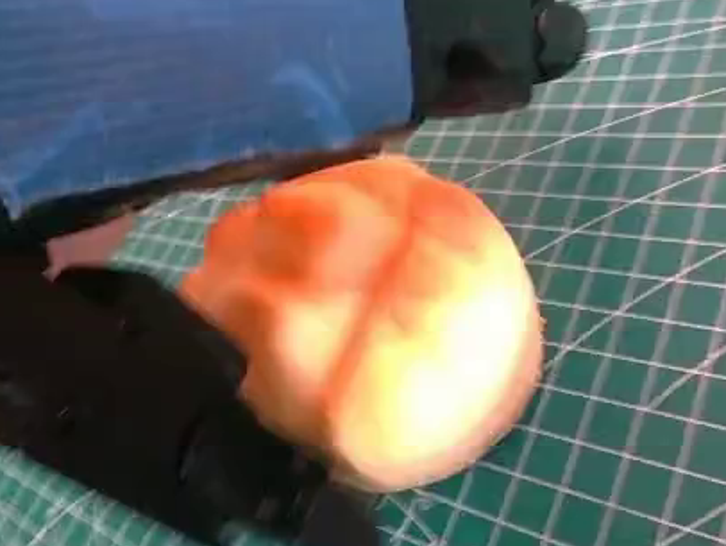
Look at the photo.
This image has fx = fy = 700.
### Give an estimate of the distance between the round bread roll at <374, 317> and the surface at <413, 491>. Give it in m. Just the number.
0.045

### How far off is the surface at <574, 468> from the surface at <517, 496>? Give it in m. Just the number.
0.013

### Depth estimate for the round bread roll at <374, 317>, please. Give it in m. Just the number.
0.127

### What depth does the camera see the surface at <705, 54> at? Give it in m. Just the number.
0.173

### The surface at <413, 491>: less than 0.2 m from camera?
Yes.

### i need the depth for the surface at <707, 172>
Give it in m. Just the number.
0.155

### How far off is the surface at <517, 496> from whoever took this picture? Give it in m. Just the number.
0.137

